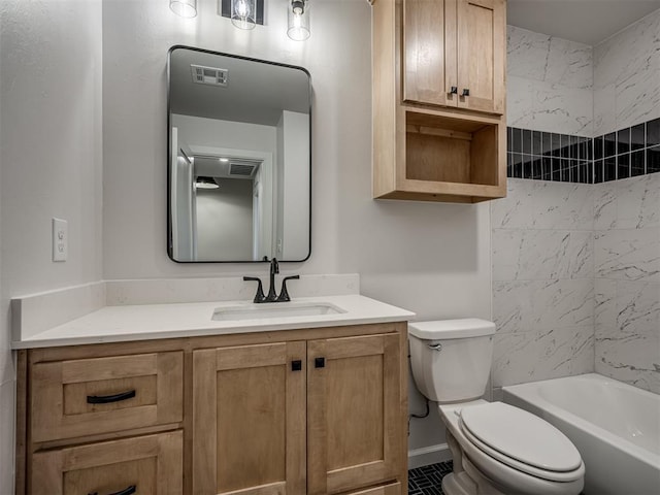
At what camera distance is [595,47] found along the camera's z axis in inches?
92.7

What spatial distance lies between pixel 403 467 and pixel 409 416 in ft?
1.97

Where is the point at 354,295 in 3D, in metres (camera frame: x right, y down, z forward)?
(0.13, 0.25, 1.76)

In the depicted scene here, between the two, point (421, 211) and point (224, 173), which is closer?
point (224, 173)

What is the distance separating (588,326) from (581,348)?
16 cm

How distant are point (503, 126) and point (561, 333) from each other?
1.44 meters

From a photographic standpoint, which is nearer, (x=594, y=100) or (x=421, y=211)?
(x=421, y=211)

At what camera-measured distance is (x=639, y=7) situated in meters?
1.97

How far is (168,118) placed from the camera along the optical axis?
60.1 inches

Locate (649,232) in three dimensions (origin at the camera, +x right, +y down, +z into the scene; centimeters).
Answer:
(190, -9, 202)

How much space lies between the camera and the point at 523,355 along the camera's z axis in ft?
7.09

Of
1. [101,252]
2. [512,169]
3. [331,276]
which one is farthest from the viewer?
[512,169]

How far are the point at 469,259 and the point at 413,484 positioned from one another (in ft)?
4.07

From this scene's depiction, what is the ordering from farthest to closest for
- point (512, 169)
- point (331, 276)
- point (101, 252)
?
point (512, 169), point (331, 276), point (101, 252)

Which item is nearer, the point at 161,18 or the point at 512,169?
the point at 161,18

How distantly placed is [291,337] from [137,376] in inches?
18.5

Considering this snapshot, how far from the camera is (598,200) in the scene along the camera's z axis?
2320mm

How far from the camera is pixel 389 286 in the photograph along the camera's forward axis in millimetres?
1859

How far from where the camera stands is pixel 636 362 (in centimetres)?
208

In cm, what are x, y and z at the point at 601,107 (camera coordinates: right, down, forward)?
(185, -95, 231)

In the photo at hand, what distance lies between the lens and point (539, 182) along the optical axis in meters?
2.19

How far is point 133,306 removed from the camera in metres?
1.44

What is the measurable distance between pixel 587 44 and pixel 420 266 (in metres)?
2.02
